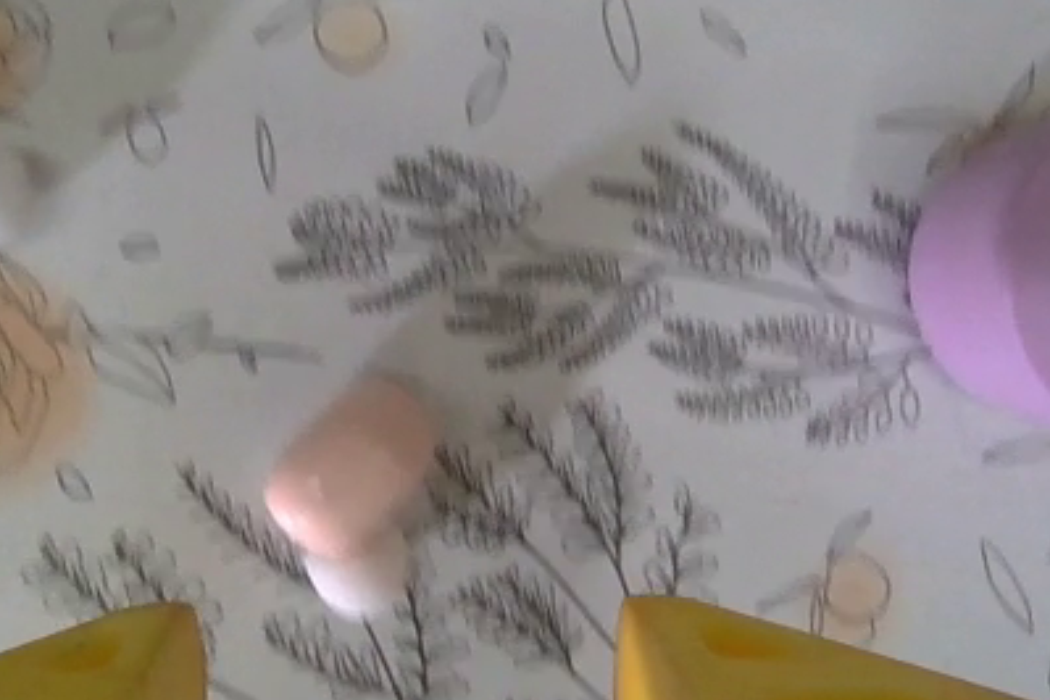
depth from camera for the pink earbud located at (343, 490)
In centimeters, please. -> 12.1
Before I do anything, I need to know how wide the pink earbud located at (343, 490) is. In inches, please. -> 0.7
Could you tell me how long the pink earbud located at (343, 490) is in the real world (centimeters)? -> 2.8
